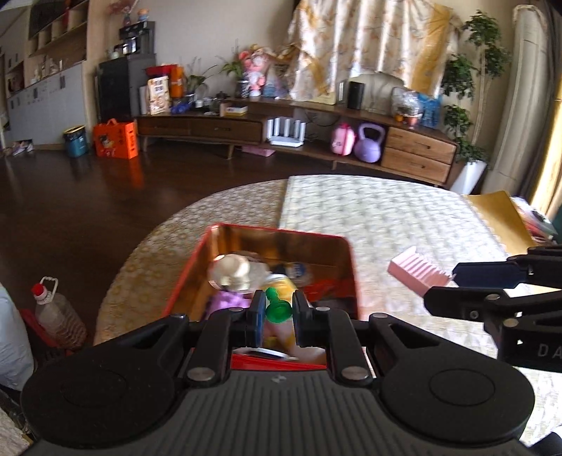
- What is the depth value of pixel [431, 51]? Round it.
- 1.3m.
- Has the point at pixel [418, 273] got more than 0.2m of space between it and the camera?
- No.
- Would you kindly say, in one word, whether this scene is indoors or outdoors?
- Indoors
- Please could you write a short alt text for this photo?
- A black robotic gripper faces an open red box of assorted items, with a wooden sideboard and a curtained window in the background.
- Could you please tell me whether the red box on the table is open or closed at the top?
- The red box is open at the top.
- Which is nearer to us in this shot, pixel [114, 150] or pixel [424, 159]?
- Pixel [424, 159].
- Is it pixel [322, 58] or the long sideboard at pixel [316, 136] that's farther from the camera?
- The long sideboard at pixel [316, 136].
